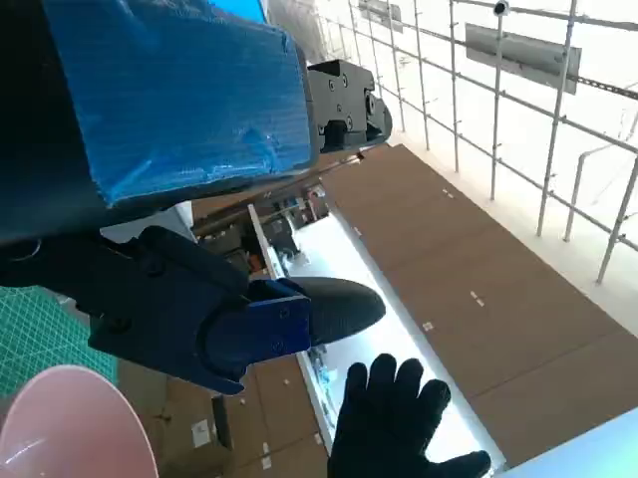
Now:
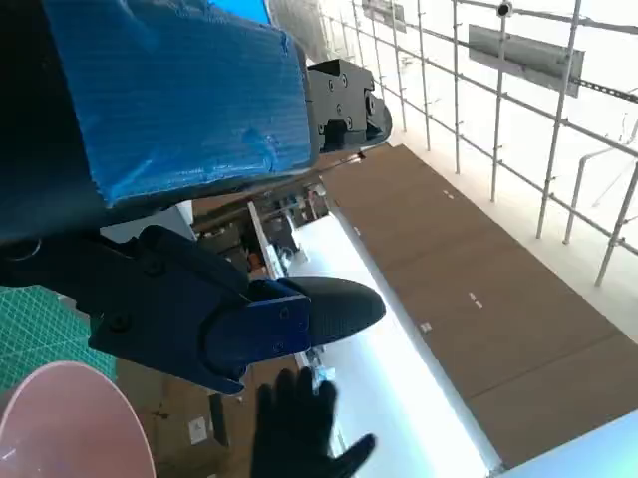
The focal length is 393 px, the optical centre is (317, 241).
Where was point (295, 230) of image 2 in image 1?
[295, 231]
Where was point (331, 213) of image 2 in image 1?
[331, 214]
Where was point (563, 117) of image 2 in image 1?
[561, 114]
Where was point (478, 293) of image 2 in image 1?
[480, 291]
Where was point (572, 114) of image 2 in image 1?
[570, 111]
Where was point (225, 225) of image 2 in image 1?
[226, 227]
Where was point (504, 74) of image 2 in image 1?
[502, 72]
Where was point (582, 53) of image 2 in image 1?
[579, 50]
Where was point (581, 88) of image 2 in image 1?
[579, 85]
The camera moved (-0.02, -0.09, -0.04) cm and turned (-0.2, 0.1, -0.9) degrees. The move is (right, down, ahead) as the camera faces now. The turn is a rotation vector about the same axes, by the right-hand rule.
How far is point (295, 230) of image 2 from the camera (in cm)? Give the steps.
In image 1: (295, 231)
Lens distortion: small
With the camera's turn undone = (295, 231) rotated by (0.2, -0.1, 0.9) degrees = (294, 229)
Parallax in x = 294 - 295 = -1 px, too small to triangulate
Estimated depth ≈ 383.0 cm
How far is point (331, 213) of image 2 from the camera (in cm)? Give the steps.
In image 1: (331, 214)
Lens distortion: small
With the camera's turn undone = (331, 214) rotated by (0.2, -0.1, 0.9) degrees = (331, 213)
Parallax in x = 331 - 331 = 0 px, too small to triangulate
Estimated depth ≈ 377.7 cm
